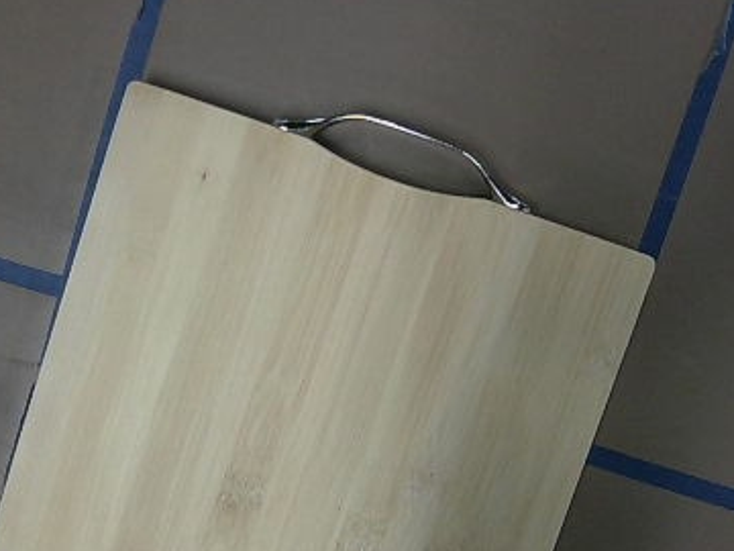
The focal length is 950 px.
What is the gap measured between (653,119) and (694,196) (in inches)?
1.53

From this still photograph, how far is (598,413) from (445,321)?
3.11 inches

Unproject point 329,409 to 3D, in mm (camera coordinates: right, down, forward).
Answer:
(-16, 59, 418)

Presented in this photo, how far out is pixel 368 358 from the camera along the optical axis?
1.361 feet

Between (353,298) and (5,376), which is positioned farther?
(5,376)

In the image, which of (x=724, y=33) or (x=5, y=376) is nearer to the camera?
(x=724, y=33)

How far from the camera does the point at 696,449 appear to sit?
41.9 cm

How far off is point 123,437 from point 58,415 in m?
0.030

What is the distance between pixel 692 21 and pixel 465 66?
0.100 meters

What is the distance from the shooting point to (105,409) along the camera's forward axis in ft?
1.398

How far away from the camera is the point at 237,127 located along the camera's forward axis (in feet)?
1.358

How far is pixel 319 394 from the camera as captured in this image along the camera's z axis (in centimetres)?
41.8

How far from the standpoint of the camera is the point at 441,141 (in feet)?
1.363

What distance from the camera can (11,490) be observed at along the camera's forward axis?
17.04 inches

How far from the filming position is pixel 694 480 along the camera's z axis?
16.54 inches

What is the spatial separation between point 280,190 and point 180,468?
131 mm

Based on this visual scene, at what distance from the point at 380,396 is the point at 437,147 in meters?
0.113

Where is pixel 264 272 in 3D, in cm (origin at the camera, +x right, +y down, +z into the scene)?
(-4.4, -0.1, 41.6)

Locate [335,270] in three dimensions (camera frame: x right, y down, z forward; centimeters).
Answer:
(-1.4, -0.2, 41.4)

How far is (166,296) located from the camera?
1.379 ft
